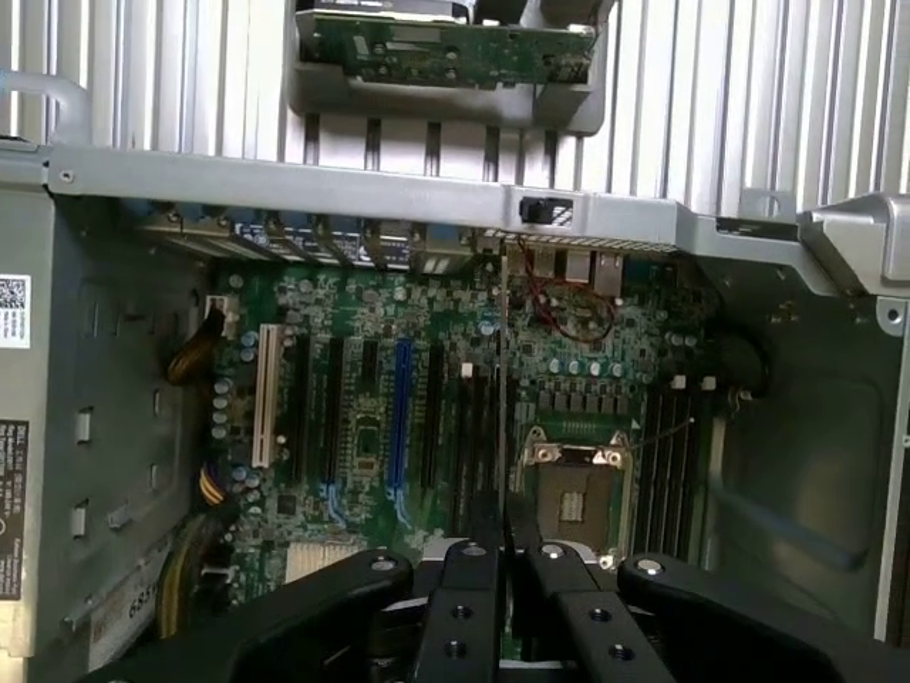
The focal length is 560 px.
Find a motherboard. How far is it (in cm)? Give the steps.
Position in the image: (361, 384)
Endpoints: (209, 433), (688, 414)
Span in the image = sqrt((688 - 209)^2 + (433 - 414)^2) = 479 px
Actual span: about 30.6 cm
Distance = focal length * actual span / span in the image = 560 * 30.6 / 479 = 35.8 cm
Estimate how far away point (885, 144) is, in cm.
40.0
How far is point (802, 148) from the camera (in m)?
0.40
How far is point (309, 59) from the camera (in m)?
0.32
